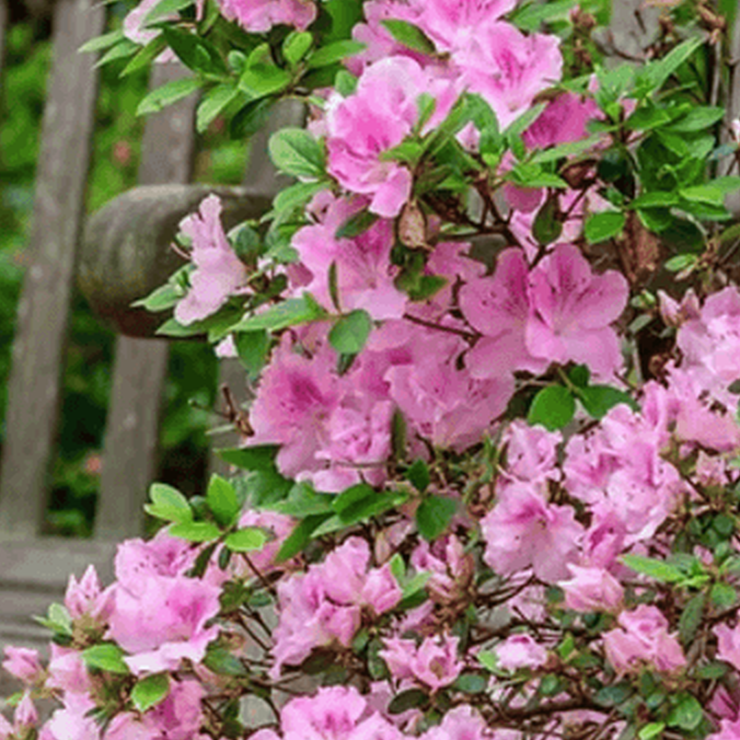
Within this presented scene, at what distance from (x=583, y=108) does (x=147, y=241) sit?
0.40 metres

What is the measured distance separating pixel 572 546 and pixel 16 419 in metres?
1.44

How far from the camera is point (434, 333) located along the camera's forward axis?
1750mm

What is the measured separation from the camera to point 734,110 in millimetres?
2464

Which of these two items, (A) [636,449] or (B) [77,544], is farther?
(B) [77,544]

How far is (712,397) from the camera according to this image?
168 centimetres

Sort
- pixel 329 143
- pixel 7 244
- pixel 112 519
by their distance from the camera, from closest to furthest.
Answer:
pixel 329 143
pixel 112 519
pixel 7 244

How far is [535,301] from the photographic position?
1711 mm

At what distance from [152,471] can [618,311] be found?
126 centimetres

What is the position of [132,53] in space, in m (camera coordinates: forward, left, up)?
(1.94, 0.17, 0.23)

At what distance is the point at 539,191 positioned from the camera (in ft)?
5.57

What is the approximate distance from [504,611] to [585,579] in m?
0.29

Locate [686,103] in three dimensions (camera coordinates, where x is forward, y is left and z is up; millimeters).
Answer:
(1797, -214, 180)

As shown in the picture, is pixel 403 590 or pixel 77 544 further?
pixel 77 544

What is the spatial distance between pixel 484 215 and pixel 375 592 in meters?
0.26

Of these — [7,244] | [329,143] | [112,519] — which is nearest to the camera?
[329,143]

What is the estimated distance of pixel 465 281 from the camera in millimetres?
1722

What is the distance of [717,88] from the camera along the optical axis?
228 centimetres

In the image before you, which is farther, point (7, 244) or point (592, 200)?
point (7, 244)

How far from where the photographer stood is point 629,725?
1.69 metres

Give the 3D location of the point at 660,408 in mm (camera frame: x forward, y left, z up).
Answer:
(1667, -182, -24)

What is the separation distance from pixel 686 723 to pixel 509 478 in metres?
0.22

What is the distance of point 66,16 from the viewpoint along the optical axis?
3099 millimetres
